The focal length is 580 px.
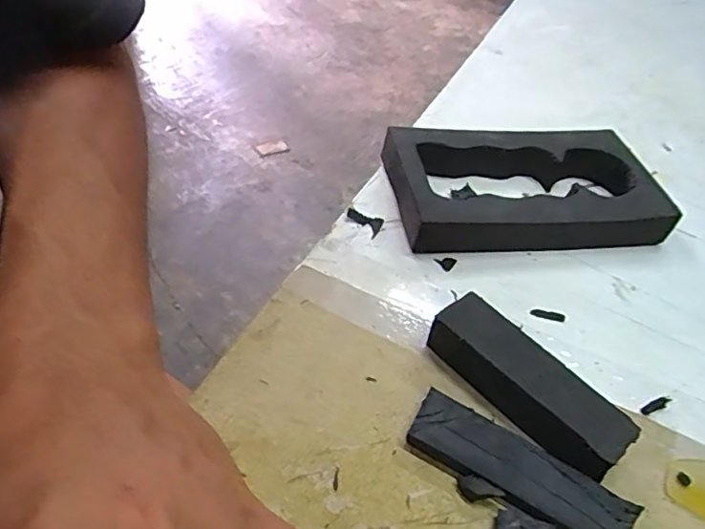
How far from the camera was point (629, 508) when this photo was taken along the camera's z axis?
20.0 centimetres

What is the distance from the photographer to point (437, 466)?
212mm

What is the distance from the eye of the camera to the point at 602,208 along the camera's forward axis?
295 mm

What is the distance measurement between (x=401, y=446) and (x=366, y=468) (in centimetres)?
1.6

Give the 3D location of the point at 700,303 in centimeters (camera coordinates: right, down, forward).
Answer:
(17.3, 1.9, 28.8)

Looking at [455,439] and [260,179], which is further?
[260,179]

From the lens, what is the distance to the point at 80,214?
0.228 m

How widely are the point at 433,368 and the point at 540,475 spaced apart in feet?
0.194

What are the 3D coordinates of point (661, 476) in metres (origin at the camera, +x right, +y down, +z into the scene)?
(0.117, 0.080, 0.219)

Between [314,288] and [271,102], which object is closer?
[314,288]

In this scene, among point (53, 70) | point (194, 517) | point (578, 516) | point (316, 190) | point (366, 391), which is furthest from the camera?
point (316, 190)

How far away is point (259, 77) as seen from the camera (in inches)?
71.71

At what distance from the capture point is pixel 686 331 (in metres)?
0.277

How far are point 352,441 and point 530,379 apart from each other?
0.231ft

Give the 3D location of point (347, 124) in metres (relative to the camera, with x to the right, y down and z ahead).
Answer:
(-0.015, -0.399, 1.654)

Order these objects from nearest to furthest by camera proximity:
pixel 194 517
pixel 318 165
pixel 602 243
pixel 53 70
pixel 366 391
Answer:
1. pixel 194 517
2. pixel 366 391
3. pixel 53 70
4. pixel 602 243
5. pixel 318 165

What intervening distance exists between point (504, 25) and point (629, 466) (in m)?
0.420

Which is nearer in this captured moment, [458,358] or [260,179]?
[458,358]

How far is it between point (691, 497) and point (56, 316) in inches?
9.22

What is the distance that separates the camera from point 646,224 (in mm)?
298

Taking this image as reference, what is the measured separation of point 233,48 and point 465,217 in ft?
6.129

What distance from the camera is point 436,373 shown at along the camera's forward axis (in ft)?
0.794

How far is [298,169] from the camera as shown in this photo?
4.764 feet
